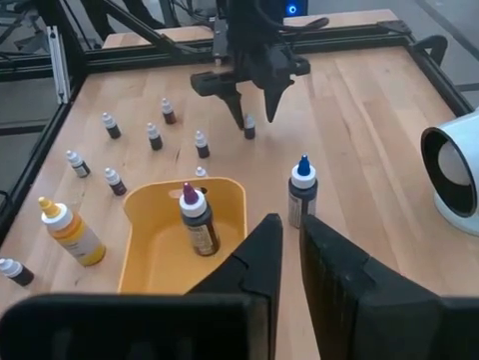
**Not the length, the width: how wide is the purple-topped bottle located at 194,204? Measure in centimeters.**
Somewhere near 3.2 cm.

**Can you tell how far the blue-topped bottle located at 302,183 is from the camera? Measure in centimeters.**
Approximately 36.8 cm.

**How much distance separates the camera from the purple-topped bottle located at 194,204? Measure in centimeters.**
34.7 cm from the camera.

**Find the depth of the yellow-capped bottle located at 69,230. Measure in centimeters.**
35.9 cm from the camera.

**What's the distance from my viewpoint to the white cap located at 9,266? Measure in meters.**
0.374 m from the camera.

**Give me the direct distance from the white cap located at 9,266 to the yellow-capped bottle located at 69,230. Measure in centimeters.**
The distance is about 9.2 cm.

